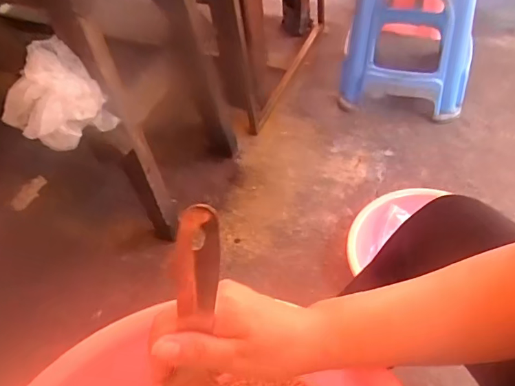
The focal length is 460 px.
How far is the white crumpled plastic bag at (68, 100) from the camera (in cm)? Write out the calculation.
Edge pixels: (33, 40), (102, 132)
True size ≈ 18.0 cm
Size in pixels = sqrt((102 - 33)^2 + (132 - 40)^2) = 115 px
Distance = focal length * true size / size in pixels = 460 * 18.0 / 115 = 72.0 cm
